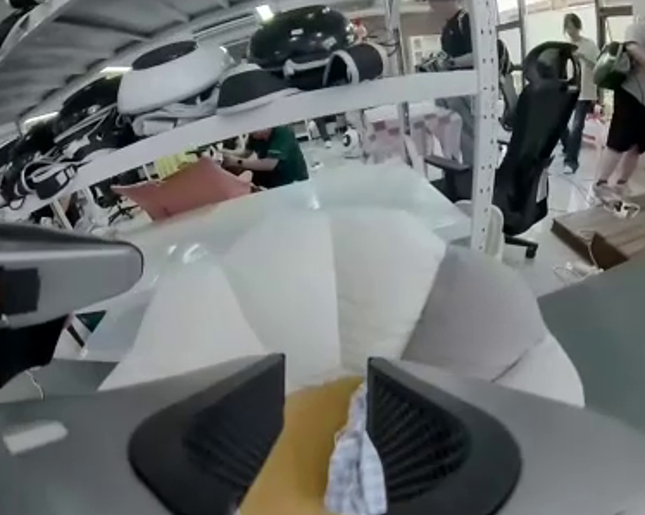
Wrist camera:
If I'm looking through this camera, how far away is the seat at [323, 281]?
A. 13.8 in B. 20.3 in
B
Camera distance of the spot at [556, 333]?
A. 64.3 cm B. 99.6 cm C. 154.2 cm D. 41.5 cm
A
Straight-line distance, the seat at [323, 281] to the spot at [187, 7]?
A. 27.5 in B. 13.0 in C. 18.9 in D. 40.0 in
D
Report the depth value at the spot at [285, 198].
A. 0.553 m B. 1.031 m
B
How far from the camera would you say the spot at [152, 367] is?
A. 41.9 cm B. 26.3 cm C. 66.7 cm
A
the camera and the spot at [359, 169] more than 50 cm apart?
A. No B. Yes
B
